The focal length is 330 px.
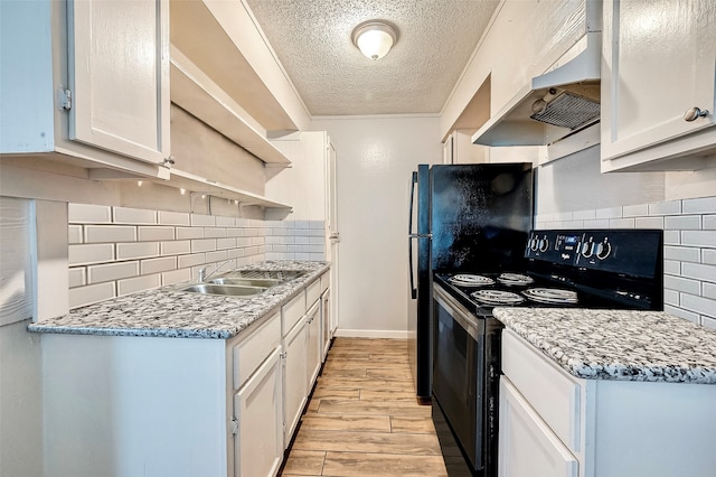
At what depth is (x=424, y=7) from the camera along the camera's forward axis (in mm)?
1904

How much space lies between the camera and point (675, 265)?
1060 millimetres

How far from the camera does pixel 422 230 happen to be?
223cm

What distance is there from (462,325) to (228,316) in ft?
2.92

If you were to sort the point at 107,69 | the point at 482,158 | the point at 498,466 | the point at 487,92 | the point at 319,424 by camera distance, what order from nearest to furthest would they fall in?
1. the point at 107,69
2. the point at 498,466
3. the point at 319,424
4. the point at 487,92
5. the point at 482,158

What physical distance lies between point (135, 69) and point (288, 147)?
2.12 m

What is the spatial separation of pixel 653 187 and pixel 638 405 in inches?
34.4

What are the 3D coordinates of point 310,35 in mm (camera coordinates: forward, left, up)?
(2166, 314, 1342)

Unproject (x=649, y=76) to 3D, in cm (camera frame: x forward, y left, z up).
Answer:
(86, -77, 42)

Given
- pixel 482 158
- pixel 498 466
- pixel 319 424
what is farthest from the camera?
pixel 482 158

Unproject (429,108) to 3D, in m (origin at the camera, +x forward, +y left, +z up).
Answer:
(3.45, -0.75, 1.37)

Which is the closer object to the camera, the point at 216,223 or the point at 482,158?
the point at 216,223

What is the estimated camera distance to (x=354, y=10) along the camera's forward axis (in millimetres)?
1927

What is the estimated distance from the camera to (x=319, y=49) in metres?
2.34

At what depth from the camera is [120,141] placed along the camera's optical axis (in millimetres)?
908

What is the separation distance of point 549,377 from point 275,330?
3.38ft

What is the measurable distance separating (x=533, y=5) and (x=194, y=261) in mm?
2132

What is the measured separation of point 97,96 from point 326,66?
2056 millimetres

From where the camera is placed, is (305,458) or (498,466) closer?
(498,466)

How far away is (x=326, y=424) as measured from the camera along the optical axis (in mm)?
2006

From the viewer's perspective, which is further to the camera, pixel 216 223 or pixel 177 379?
pixel 216 223

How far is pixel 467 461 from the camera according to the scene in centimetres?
123

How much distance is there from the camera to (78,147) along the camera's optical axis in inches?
31.5
